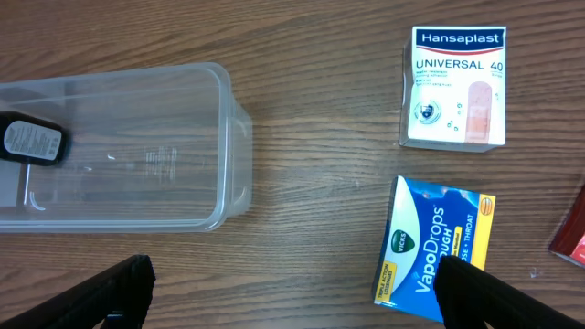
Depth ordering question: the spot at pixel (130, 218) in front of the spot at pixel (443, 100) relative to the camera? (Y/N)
N
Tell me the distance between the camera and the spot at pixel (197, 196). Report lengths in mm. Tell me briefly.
I'd say 327 millimeters.
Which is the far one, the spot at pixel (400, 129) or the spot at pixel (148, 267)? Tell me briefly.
That's the spot at pixel (400, 129).
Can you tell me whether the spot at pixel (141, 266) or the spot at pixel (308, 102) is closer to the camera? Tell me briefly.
The spot at pixel (141, 266), by the look of it.
